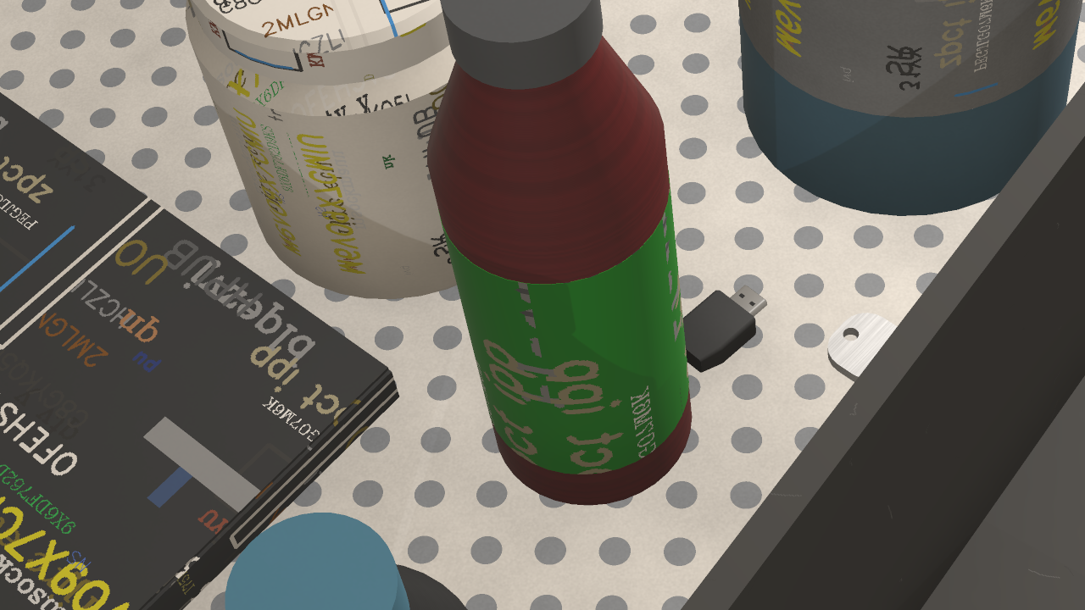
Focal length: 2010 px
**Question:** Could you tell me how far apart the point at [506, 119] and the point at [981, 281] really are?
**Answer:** about 9.5 centimeters

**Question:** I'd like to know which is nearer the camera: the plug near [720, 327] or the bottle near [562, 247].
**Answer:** the bottle

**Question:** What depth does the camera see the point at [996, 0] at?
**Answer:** about 46.7 centimeters

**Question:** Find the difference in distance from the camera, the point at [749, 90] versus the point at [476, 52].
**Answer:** about 16.1 centimeters

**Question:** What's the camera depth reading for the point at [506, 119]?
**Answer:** about 38.8 centimeters

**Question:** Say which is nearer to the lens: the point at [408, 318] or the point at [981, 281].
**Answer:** the point at [981, 281]

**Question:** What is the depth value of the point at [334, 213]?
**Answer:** about 49.7 centimeters

